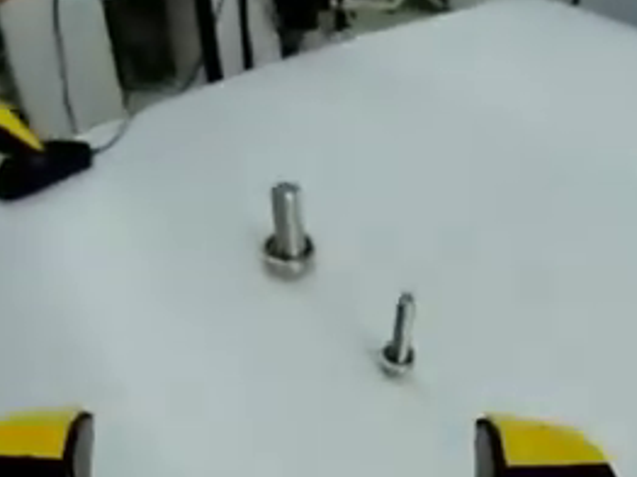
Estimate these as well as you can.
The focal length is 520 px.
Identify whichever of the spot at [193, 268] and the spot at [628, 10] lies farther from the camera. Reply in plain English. In terms of distance to the camera, between the spot at [193, 268] and the spot at [628, 10] the larger belongs to the spot at [628, 10].
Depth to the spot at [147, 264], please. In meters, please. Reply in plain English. The distance between the lens and the spot at [147, 264] is 0.371 m.
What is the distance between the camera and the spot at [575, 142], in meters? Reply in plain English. Along the camera's viewing axis, the spot at [575, 142] is 0.488 m out.
